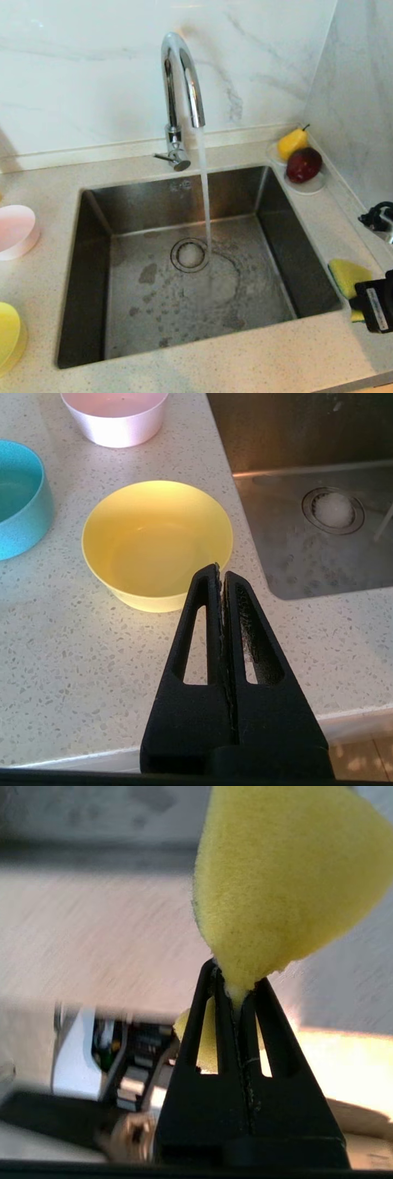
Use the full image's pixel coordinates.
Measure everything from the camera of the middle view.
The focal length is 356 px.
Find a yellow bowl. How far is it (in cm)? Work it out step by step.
Location: (157, 543)
Endpoints: (107, 587), (206, 493)
Size in the image = √((206 − 107)² + (587 − 493)²) = 137 px
Physical size ≈ 11.9 cm
Distance from the camera = focal length × physical size / size in the image = 356 × 11.9 / 137 = 30.9 cm
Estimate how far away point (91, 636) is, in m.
0.289
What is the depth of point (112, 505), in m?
0.314
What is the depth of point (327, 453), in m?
0.683
